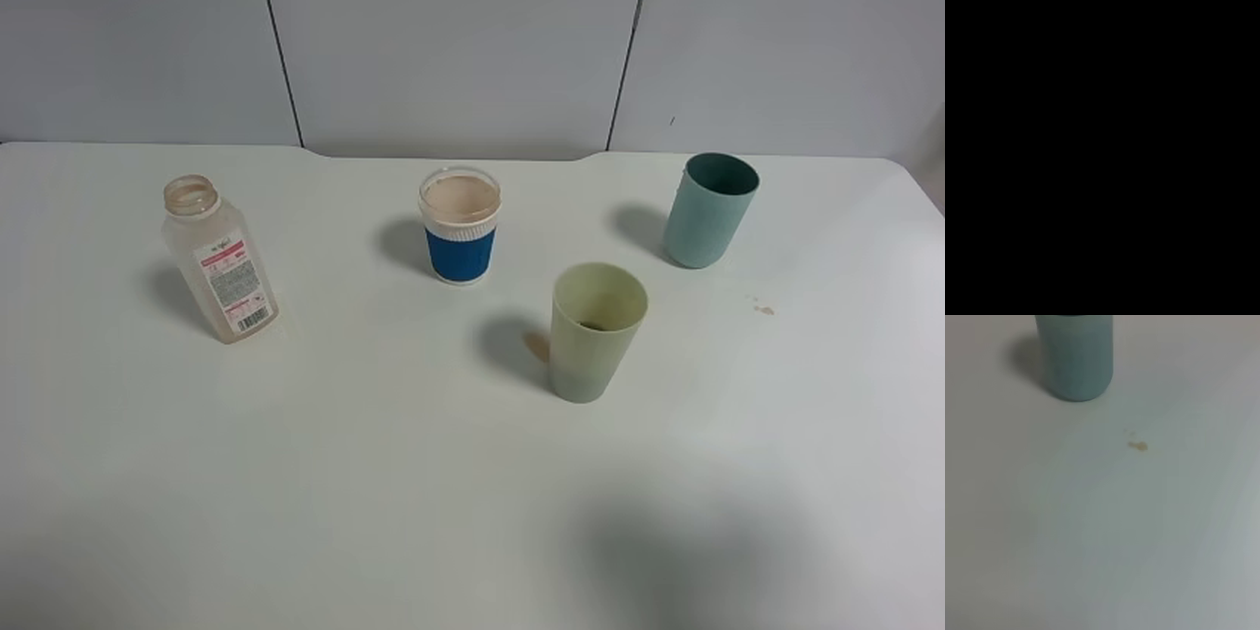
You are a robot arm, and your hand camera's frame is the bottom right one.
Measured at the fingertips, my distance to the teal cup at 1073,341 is 0.35 metres.
